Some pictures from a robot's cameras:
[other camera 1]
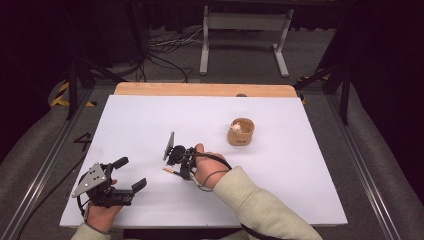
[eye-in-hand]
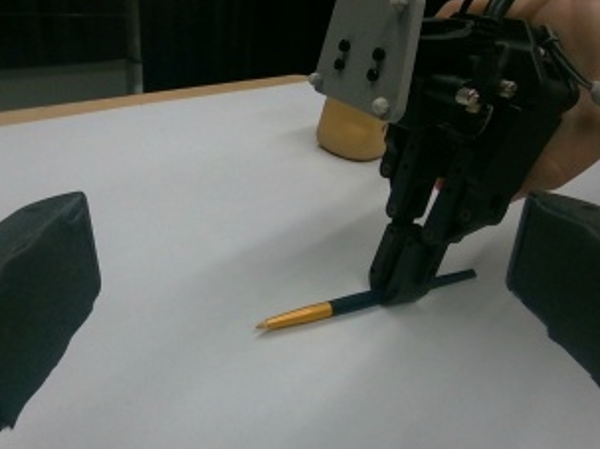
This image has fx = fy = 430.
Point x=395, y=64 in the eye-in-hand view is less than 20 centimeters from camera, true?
Yes.

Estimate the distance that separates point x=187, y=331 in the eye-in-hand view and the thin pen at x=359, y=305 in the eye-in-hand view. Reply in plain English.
Measured in 3D, the distance from point x=187, y=331 in the eye-in-hand view to the thin pen at x=359, y=305 in the eye-in-hand view is 8.9 centimeters.

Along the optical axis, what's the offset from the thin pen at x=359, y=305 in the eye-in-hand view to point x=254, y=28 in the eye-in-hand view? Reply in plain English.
Subtracting the depth of the thin pen at x=359, y=305 in the eye-in-hand view from that of point x=254, y=28 in the eye-in-hand view gives 148.5 centimeters.

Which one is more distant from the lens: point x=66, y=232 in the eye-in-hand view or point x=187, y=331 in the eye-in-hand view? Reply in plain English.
Between point x=66, y=232 in the eye-in-hand view and point x=187, y=331 in the eye-in-hand view, the object deeper in the scene is point x=187, y=331 in the eye-in-hand view.

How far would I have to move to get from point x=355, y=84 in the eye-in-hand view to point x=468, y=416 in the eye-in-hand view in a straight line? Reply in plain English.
The distance from point x=355, y=84 in the eye-in-hand view to point x=468, y=416 in the eye-in-hand view is 14.7 centimeters.

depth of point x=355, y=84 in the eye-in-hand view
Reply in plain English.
Looking through the camera, point x=355, y=84 in the eye-in-hand view is about 17.7 centimeters away.

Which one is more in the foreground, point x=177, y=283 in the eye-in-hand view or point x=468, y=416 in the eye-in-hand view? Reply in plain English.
Measured from the camera, the closer of point x=177, y=283 in the eye-in-hand view and point x=468, y=416 in the eye-in-hand view is point x=468, y=416 in the eye-in-hand view.

